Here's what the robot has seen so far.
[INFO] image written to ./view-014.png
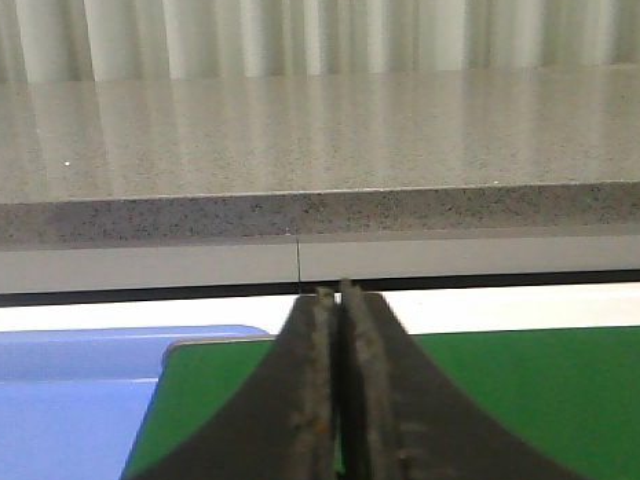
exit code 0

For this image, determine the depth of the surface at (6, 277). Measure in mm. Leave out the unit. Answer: 607
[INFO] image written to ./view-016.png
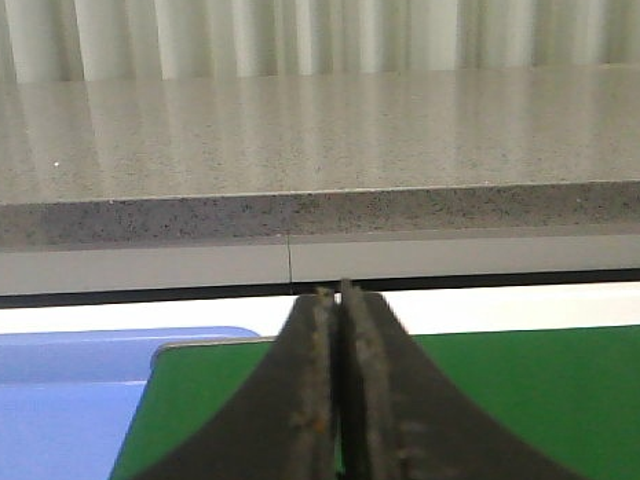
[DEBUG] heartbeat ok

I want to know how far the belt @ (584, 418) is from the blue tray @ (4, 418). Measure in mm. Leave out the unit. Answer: 362
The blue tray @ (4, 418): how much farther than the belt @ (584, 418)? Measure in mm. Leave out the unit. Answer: 137
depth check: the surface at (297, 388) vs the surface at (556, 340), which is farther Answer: surface at (556, 340)
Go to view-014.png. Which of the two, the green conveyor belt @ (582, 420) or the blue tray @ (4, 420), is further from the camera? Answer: blue tray
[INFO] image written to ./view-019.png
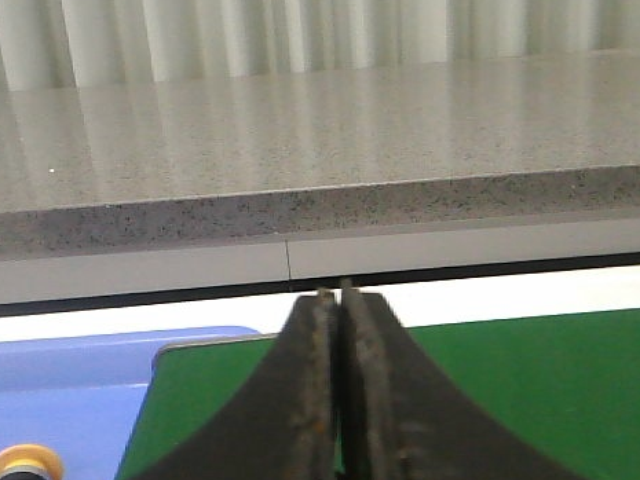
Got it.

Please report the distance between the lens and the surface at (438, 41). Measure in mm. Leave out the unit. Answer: 1039
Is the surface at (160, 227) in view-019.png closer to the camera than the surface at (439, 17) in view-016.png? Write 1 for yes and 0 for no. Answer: 1
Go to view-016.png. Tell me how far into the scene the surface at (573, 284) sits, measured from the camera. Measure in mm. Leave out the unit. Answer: 603
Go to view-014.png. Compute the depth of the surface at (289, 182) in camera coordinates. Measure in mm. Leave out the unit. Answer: 592
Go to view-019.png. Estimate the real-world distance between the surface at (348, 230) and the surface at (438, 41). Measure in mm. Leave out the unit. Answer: 573
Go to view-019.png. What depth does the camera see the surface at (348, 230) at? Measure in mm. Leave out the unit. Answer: 581
